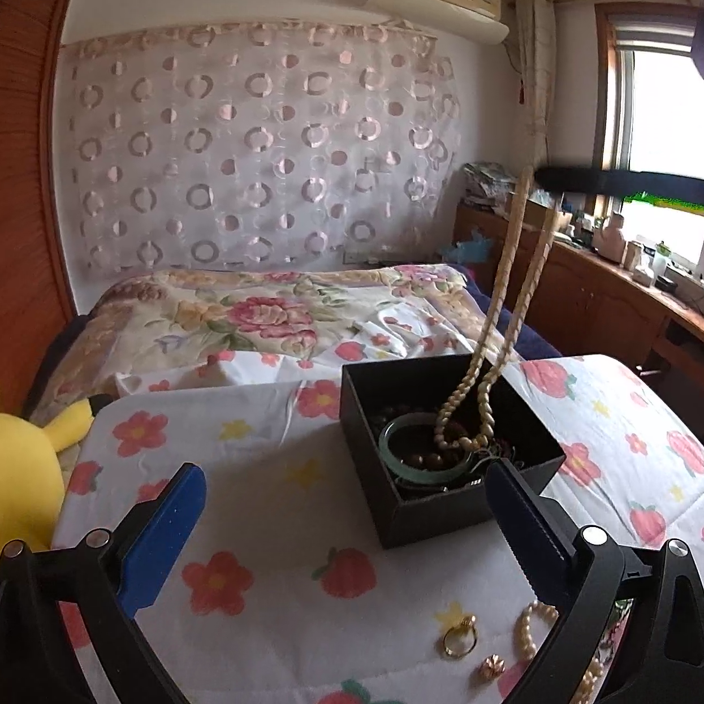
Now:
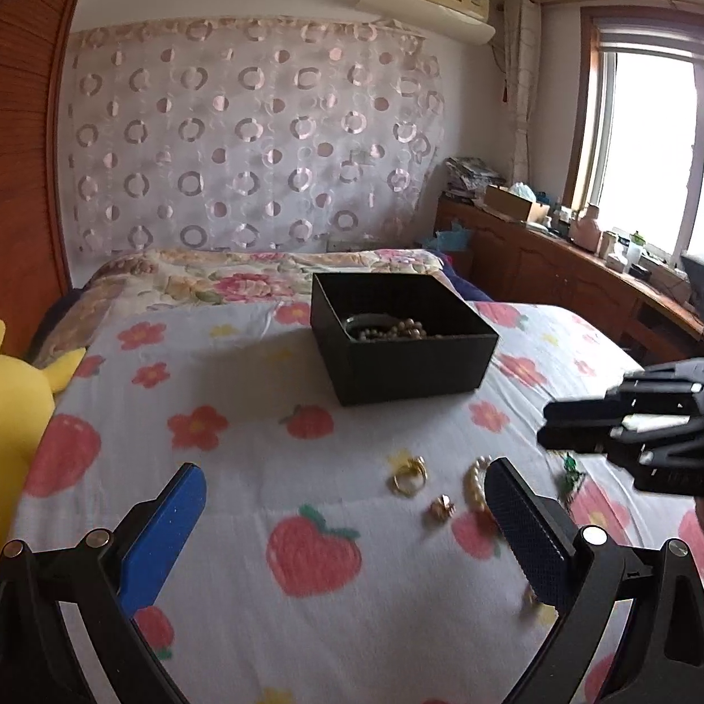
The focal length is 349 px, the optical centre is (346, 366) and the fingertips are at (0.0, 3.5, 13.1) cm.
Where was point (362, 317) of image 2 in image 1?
[398, 421]
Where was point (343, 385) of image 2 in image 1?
[385, 526]
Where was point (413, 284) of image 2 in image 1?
[453, 366]
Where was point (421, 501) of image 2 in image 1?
[470, 662]
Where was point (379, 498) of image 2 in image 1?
[427, 664]
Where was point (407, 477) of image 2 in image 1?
[457, 636]
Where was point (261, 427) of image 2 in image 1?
[292, 583]
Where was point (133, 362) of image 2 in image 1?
[133, 475]
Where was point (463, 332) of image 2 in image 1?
[519, 449]
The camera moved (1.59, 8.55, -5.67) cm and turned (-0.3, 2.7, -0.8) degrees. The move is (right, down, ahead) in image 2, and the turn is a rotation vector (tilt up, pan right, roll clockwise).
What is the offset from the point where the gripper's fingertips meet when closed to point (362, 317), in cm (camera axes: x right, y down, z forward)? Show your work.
Same point in image 1: (398, 421)
Lens distortion: small
With the camera's turn undone = (398, 421) rotated by (0.3, -2.7, 0.8) degrees = (381, 419)
Shift in y = 419 - 317 = 102 px
Pixels from centre = 419 - 366 = 53 px
Depth = (focal length * move down - pixels from centre * move ahead) / shift = (349 * 8.55 - 53 * (-5.67)) / 102 = (2983.95 - (-300.51)) / 102 = 3284.46 / 102 = 32.2 cm
Right of the camera = (x - centre x) * depth / focal length = (362 - 346) * 32.2 / 349 = 1.5 cm
Down from the camera = (y - centre y) * depth / focal length = (317 - 366) * 32.2 / 349 = -4.5 cm
Offset = (right, down, depth) - fingertips = (1.5, -4.5, 32.2) - (0.0, 3.5, 13.1) = (1.5, -8.0, 19.1) cm
Would the fingertips close on that exact spot? no
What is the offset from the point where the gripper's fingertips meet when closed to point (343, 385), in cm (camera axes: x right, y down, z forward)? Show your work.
Same point in image 1: (385, 526)
Lens distortion: too large to triangulate
Estimated depth ≈ 24.7 cm
Right of the camera = (x - centre x) * depth / focal length = (343 - 346) * 24.7 / 349 = -0.2 cm
Down from the camera = (y - centre y) * depth / focal length = (385 - 366) * 24.7 / 349 = 1.3 cm
Offset = (right, down, depth) - fingertips = (-0.2, 1.3, 24.7) - (0.0, 3.5, 13.1) = (-0.2, -2.2, 11.6) cm
Would the fingertips close on that exact spot? no
